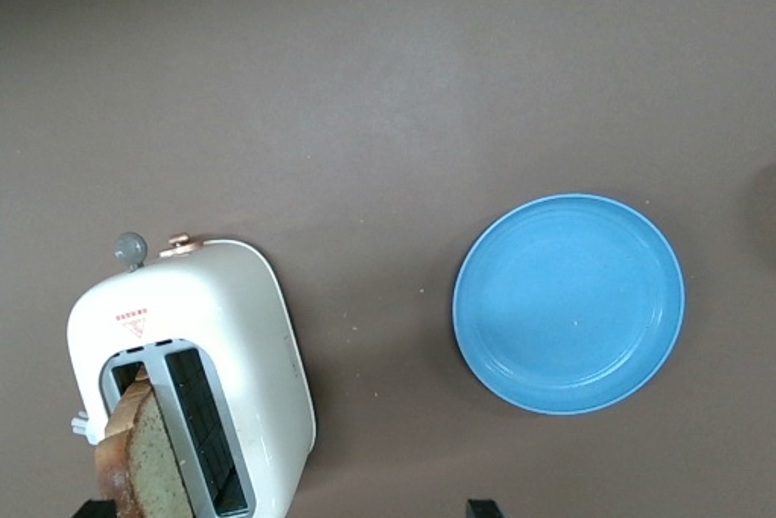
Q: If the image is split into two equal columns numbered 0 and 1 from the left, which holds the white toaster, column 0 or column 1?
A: Column 0
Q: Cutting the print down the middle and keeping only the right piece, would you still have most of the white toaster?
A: No
